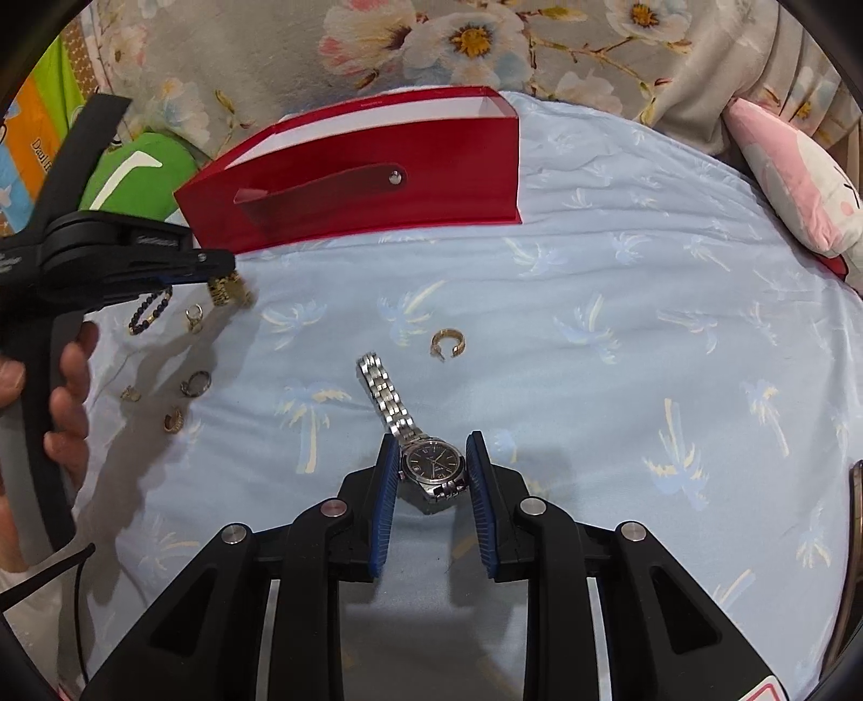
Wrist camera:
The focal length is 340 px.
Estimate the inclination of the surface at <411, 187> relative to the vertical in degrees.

1

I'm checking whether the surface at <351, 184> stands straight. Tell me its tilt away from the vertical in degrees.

10

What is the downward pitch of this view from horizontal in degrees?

49

